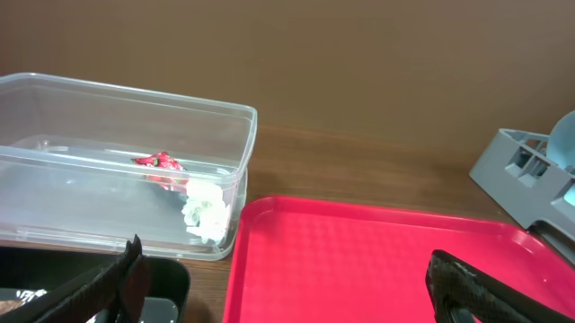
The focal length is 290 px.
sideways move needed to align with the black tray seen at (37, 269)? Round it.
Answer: 20 cm to the left
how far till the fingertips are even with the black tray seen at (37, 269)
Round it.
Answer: 10 cm
